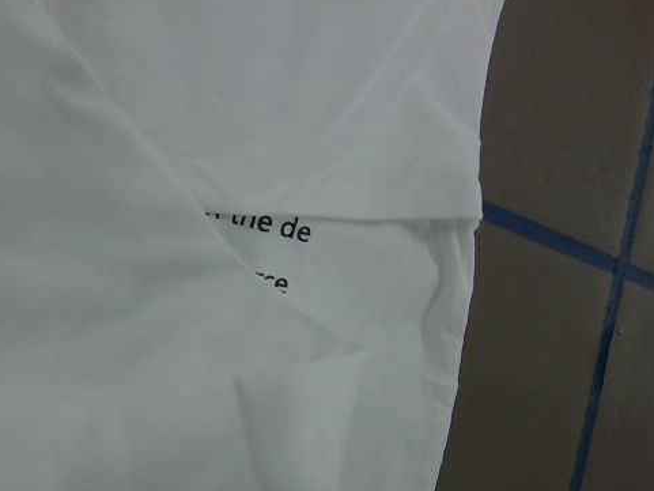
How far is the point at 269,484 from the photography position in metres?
0.227

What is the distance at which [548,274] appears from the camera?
36.4 cm

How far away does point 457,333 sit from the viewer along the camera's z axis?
0.998 feet

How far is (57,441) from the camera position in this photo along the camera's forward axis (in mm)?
201

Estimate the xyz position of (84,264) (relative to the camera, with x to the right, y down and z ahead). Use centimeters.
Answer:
(-8.1, 0.6, 20.9)

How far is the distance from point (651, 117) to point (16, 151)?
0.384 metres

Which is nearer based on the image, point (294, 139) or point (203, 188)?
point (203, 188)

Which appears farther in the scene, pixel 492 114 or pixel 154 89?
pixel 492 114

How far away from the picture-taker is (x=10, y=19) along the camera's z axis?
0.194 metres

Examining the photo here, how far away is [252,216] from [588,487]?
0.296 metres

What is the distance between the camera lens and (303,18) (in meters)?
0.257

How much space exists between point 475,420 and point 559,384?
74 millimetres

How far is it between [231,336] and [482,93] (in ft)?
0.569

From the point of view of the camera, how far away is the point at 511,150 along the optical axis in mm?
339

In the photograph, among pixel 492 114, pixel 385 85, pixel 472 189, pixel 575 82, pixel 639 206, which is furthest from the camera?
pixel 639 206

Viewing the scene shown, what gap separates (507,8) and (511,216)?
0.106 m

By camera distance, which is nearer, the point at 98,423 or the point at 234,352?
the point at 98,423

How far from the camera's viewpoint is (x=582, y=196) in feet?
1.245

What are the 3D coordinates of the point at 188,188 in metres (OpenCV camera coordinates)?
(-0.050, -0.020, 0.228)

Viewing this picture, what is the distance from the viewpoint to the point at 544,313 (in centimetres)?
36.3

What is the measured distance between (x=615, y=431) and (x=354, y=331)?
24.0 centimetres

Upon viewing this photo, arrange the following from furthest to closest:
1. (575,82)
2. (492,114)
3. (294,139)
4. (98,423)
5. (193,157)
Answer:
1. (575,82)
2. (492,114)
3. (294,139)
4. (193,157)
5. (98,423)

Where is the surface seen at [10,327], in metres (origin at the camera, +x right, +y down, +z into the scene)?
(-0.100, 0.026, 0.195)
